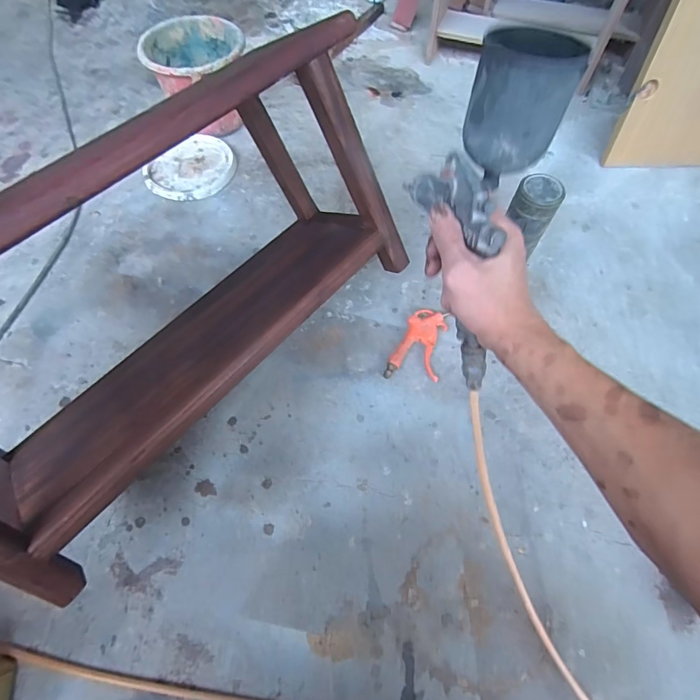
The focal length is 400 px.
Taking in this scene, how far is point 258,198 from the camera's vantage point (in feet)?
2.864

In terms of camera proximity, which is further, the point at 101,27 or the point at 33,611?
the point at 101,27

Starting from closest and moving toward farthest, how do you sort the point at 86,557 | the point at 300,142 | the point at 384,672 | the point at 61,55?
the point at 384,672, the point at 86,557, the point at 300,142, the point at 61,55

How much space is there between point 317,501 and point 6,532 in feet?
1.176

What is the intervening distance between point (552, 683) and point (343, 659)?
26.0cm

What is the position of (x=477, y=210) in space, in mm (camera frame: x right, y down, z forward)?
(101, -110, 318)

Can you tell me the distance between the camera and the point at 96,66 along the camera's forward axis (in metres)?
1.068

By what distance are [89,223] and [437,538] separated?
884mm

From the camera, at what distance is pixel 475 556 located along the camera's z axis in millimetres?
567

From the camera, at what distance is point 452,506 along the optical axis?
59.5 cm

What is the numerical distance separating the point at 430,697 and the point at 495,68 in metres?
0.666

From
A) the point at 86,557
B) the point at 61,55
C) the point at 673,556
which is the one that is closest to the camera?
the point at 673,556

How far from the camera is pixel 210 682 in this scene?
506mm

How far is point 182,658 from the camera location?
0.517 meters

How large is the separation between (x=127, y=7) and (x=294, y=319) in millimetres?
1274

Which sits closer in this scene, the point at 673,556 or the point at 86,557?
the point at 673,556

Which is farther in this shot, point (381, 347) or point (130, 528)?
point (381, 347)

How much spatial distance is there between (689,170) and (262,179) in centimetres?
95.7

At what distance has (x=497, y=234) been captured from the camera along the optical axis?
0.307m

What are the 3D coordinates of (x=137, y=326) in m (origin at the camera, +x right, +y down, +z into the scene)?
(-0.389, -0.043, 0.739)

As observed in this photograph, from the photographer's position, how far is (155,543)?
57.5 centimetres

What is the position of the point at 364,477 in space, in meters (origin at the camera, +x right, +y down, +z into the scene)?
(0.023, 0.194, 0.617)

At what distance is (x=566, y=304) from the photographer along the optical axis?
746mm
